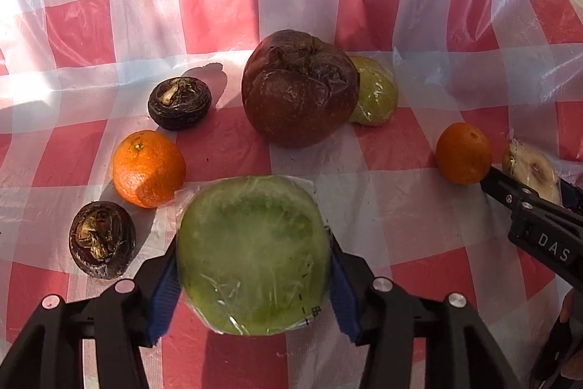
1. teleop here, will the large wrinkled brown fruit at pixel 300,85 fit between the pads at 2.7 centimeters open?
No.
2. What depth would a depth sensor at the camera report for the large wrinkled brown fruit at pixel 300,85?
~11.5 centimeters.
3. distance from camera to the orange at pixel 148,167?
~11.7 centimeters.
